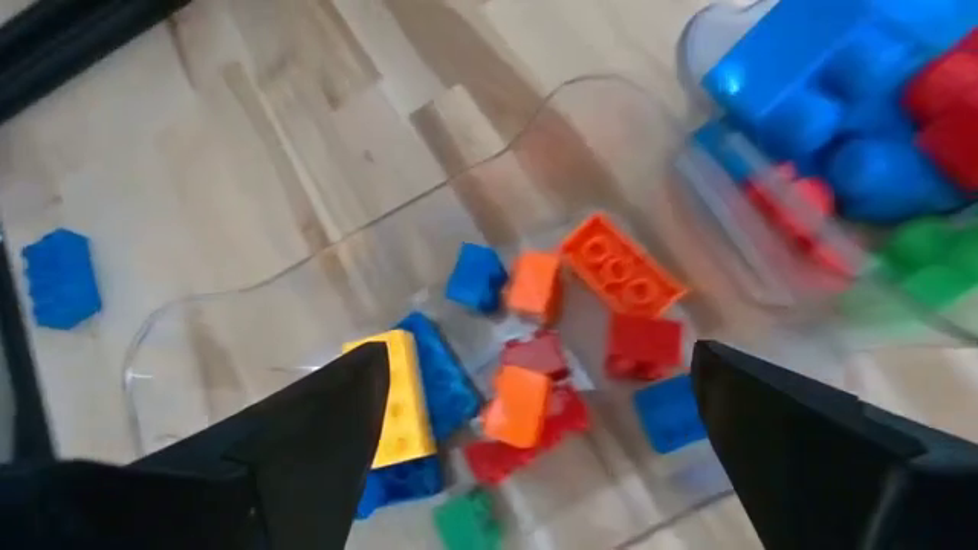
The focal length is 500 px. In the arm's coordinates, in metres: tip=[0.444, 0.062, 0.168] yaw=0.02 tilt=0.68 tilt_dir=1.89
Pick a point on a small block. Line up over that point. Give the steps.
Small block: at (520, 401)
Where the gripper would land: (592, 400)
Gap right in the picture: about -0.029 m
Gap up in the picture: about -0.003 m
Picture right, in the arm's axes = (cos(yaw), sin(yaw)) = (cos(0.02), sin(0.02)) = (1.000, 0.020)
Picture up, in the arm's axes = (-sin(yaw), cos(yaw)) = (-0.020, 1.000)
Move = gap right * picture right + gap up * picture up = -0.029 * (1.000, 0.020) + (-0.003) * (-0.020, 1.000) = (-0.029, -0.004) m
Goal = tip + move = (0.444, 0.062) + (-0.029, -0.004) = (0.415, 0.058) m
Distance to move = sqrt((-0.029)^2 + (-0.004)^2) = 0.029 m
Lined up before moving (within 0.02 m)? 0.029 >= 0.02, so no
